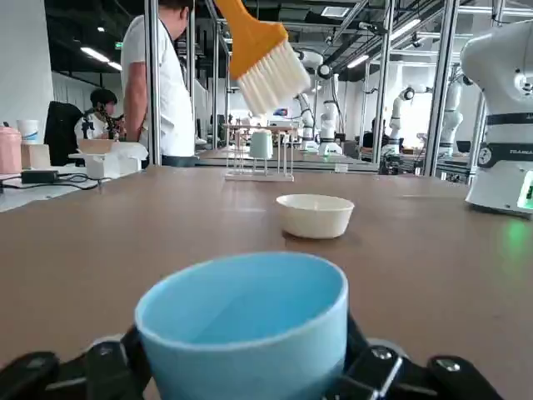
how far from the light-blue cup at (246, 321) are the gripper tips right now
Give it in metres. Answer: 0.008
